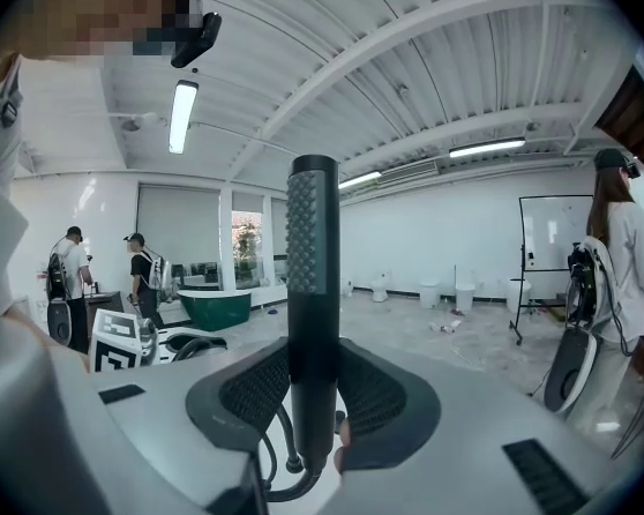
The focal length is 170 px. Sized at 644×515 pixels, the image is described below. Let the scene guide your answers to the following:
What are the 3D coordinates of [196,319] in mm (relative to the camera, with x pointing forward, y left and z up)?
(2264, 1945, -975)

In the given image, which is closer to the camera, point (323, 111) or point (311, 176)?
point (311, 176)

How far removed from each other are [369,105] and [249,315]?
3840mm

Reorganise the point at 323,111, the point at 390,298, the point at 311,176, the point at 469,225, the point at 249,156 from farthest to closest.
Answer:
the point at 390,298
the point at 469,225
the point at 249,156
the point at 323,111
the point at 311,176

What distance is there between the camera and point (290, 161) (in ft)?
9.547

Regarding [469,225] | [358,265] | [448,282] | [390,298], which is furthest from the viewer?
[358,265]

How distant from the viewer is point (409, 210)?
147.12 inches

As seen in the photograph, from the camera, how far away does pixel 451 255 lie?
319.7 centimetres

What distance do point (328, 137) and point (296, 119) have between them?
0.629 metres

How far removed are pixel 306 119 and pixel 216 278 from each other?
10.504 feet

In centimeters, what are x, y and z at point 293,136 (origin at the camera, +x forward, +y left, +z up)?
(223.4, 40.4, 178.2)

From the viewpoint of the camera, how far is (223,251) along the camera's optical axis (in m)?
3.116

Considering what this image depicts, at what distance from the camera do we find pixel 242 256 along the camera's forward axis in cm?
353.0

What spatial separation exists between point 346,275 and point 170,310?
13.480ft

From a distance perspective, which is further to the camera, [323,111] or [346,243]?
[346,243]

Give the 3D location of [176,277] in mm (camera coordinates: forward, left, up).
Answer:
(2573, 2650, -377)

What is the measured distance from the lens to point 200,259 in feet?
9.502

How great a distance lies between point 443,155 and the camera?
7.620ft

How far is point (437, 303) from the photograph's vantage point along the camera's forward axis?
3159 mm

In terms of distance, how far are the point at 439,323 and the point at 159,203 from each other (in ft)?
16.641

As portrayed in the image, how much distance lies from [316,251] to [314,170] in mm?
44

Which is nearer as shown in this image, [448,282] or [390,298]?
[448,282]

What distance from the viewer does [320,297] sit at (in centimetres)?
9.1
